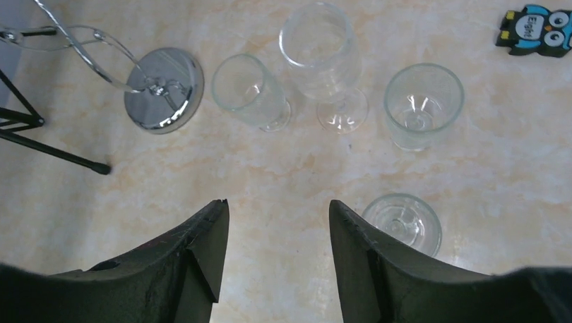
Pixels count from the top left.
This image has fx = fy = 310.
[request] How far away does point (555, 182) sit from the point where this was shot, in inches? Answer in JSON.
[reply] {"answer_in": 12.9}
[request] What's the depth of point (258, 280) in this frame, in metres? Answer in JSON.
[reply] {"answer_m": 0.407}
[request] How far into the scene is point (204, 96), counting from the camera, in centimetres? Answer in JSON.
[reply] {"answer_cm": 48.9}
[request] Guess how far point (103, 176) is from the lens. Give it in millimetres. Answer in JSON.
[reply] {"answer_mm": 524}
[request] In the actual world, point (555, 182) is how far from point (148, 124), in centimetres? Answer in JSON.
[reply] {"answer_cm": 54.4}
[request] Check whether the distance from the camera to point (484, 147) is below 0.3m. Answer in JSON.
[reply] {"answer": false}
